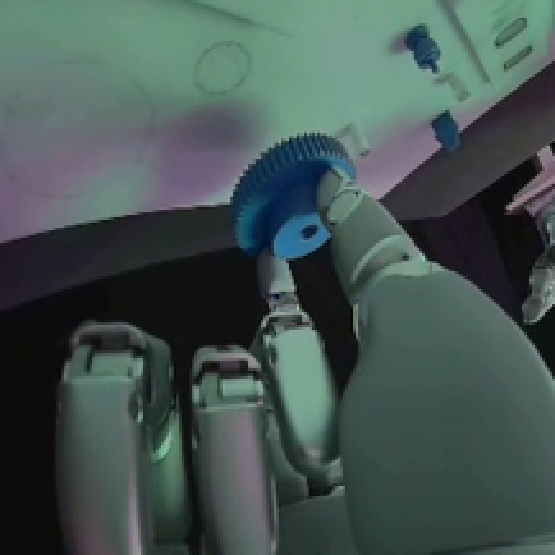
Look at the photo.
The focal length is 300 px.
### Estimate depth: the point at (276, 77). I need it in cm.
13

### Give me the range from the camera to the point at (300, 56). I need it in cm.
13

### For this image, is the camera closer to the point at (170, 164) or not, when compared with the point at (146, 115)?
Nope

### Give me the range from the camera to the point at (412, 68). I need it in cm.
16

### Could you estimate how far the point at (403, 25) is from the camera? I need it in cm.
12

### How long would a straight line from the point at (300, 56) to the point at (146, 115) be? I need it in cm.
7

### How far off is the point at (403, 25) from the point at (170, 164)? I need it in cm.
13

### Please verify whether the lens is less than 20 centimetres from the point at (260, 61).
Yep

